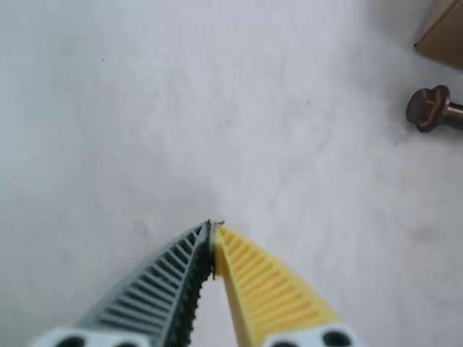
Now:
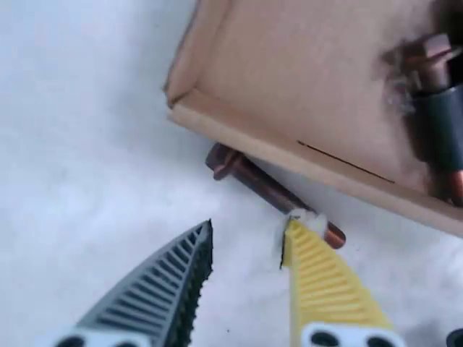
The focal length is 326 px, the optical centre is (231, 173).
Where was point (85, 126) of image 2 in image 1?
[313, 65]
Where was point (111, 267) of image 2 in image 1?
[330, 199]
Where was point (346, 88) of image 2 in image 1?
out of view
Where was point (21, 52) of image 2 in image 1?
[265, 10]
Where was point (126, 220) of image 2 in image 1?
[347, 150]
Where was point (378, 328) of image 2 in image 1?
on the gripper
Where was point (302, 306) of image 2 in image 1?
on the gripper
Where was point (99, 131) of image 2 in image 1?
[325, 69]
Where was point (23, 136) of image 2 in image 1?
[259, 74]
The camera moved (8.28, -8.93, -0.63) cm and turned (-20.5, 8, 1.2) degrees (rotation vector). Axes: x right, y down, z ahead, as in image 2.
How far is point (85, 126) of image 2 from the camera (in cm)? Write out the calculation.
In image 1: (313, 65)
Lens distortion: small
With the camera's turn undone = (313, 65) rotated by (20.5, -8, -1.2) degrees = (274, -85)
Parallax in y = -85 - 126 = -211 px
Pixels from centre = -85 - 173 = -258 px
Depth = (focal length × move down - pixels from centre × move ahead) / parallax = (326 × (-8.93) - (-258) × (-0.63)) / (-211) = (-2911.18 - 162.54) / (-211) = -3073.72 / (-211) = 14.6 cm
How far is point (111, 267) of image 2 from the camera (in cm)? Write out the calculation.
In image 1: (330, 199)
Lens distortion: small
With the camera's turn undone = (330, 199) rotated by (20.5, -8, -1.2) degrees = (284, 79)
Parallax in y = 79 - 267 = -188 px
Pixels from centre = 79 - 173 = -94 px
Depth = (focal length × move down - pixels from centre × move ahead) / parallax = (326 × (-8.93) - (-94) × (-0.63)) / (-188) = (-2911.18 - 59.22) / (-188) = -2970.4 / (-188) = 15.8 cm
